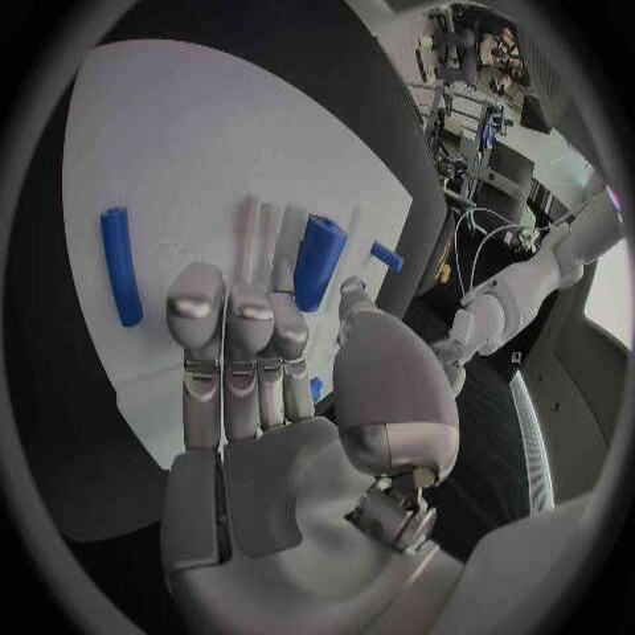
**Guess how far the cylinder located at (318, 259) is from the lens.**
13.1cm

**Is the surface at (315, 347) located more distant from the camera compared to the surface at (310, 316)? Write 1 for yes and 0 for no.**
1

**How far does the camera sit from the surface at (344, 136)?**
11.9cm

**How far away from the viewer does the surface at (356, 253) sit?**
20.7cm

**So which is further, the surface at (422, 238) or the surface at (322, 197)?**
The surface at (422, 238)

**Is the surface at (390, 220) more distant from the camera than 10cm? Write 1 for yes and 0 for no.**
1

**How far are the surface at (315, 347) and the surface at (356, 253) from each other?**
11.7cm

